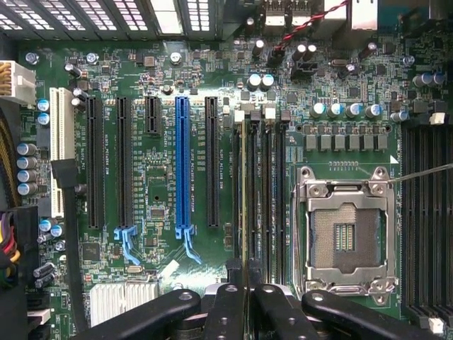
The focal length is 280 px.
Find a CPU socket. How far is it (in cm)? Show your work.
Pixel: (350, 214)
Edge pixels: (306, 235), (394, 235)
Apparent span = 394 - 306 = 88 px
Real span ≈ 6.6 cm
Distance from the camera = focal length · real span / apparent span = 280 · 6.6 / 88 = 21.0 cm
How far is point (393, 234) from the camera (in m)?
0.204
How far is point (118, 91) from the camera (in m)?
0.197
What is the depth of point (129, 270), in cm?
19.9
